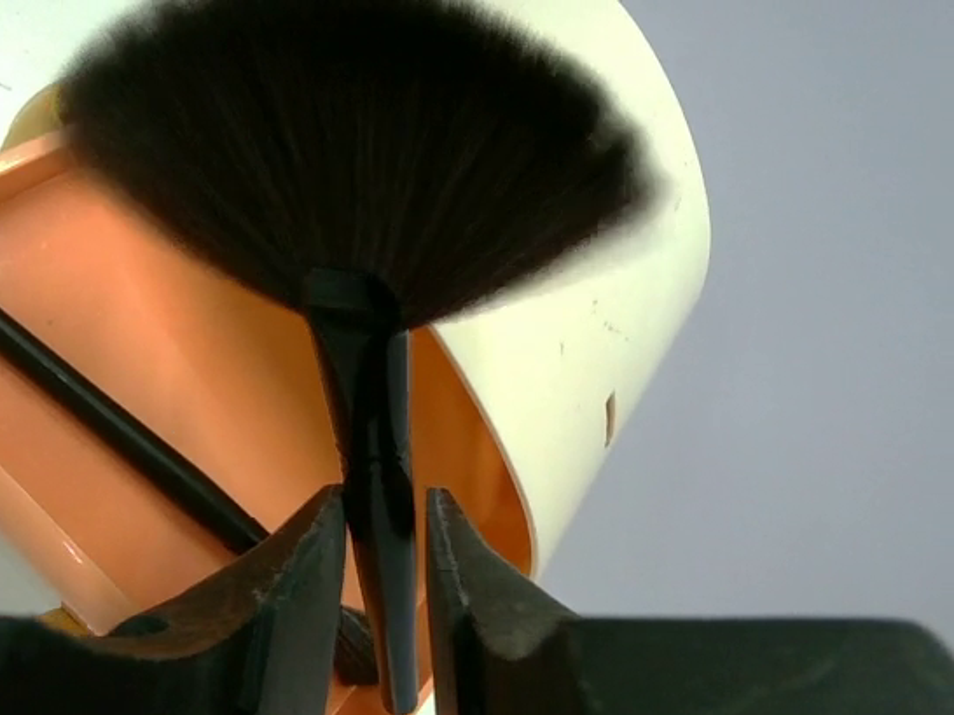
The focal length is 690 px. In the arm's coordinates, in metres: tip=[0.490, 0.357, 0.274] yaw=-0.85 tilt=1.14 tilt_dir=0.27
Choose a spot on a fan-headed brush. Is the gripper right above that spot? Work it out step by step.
Fan-headed brush: at (352, 158)
Spot straight below the gripper: (237, 495)
Gap right in the image ≈ -0.045 m, after correcting for the viewing angle (in raw pixels, the point is right of the landing spot)
Gap up in the image ≈ 0.047 m
Image right, in the arm's axes = (cos(yaw), sin(yaw)) = (cos(-0.85), sin(-0.85)) = (0.660, -0.751)
Image up, in the arm's axes = (-sin(yaw), cos(yaw)) = (0.751, 0.660)
Move = gap right · image right + gap up · image up = -0.045 · (0.660, -0.751) + 0.047 · (0.751, 0.660) = (0.006, 0.065) m
Goal = tip + move = (0.490, 0.357) + (0.006, 0.065) = (0.496, 0.422) m
Distance to move = √(0.006² + 0.065²) = 0.065 m
Lined up (within 0.02 m)? 0.065 ≥ 0.02, so no
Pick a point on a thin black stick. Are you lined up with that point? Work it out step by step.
Thin black stick: at (81, 402)
Spot straight below the gripper: (237, 495)
Gap right in the image ≈ -0.044 m
Gap up in the image ≈ 0.024 m
Image right, in the arm's axes = (cos(yaw), sin(yaw)) = (cos(-0.85), sin(-0.85)) = (0.660, -0.751)
Image up, in the arm's axes = (-sin(yaw), cos(yaw)) = (0.751, 0.660)
Move = gap right · image right + gap up · image up = -0.044 · (0.660, -0.751) + 0.024 · (0.751, 0.660) = (-0.011, 0.049) m
Goal = tip + move = (0.490, 0.357) + (-0.011, 0.049) = (0.479, 0.406) m
Distance to move = √((-0.011)² + 0.049²) = 0.050 m
Lined up (within 0.02 m)? 0.050 ≥ 0.02, so no
